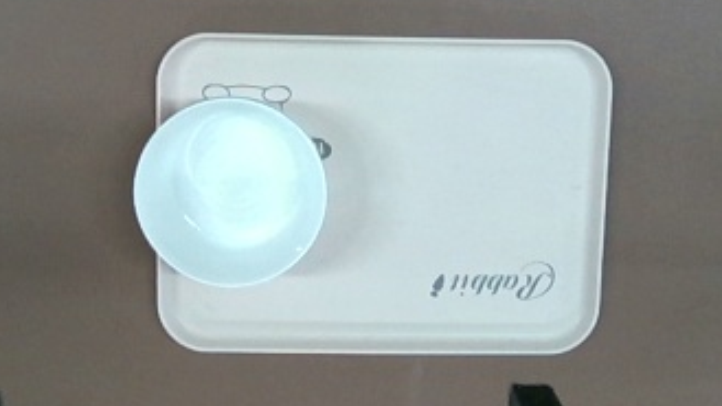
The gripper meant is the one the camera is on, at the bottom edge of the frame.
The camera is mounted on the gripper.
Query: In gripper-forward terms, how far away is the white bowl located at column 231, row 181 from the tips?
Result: 399mm.
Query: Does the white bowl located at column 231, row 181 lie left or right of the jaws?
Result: Left.
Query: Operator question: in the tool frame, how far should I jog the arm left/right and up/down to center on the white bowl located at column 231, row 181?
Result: Left 45mm, down 39mm.
